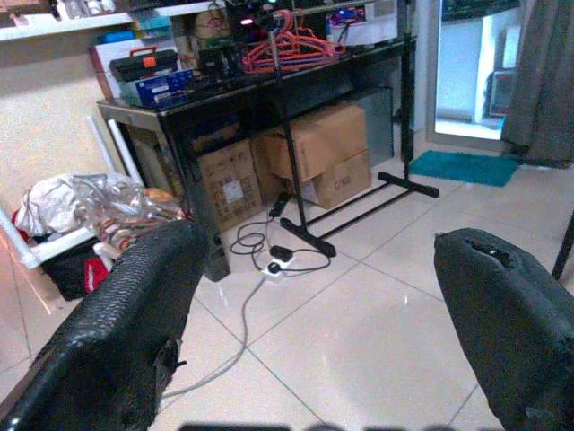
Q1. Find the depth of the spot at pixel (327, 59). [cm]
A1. 120.7

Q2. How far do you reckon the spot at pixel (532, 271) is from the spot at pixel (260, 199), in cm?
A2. 171.0

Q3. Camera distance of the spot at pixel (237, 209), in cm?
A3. 169.7

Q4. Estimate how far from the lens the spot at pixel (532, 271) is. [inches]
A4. 2.9

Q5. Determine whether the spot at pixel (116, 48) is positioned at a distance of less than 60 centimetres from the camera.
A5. No.

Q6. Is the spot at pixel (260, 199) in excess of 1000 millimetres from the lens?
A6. Yes.

